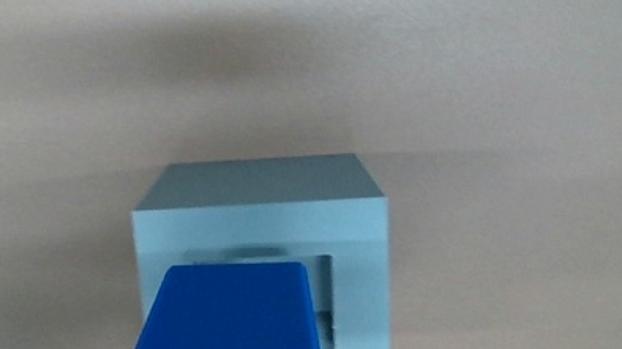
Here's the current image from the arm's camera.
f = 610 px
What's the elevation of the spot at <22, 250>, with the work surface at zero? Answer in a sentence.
The spot at <22, 250> is 0.000 m above the work surface.
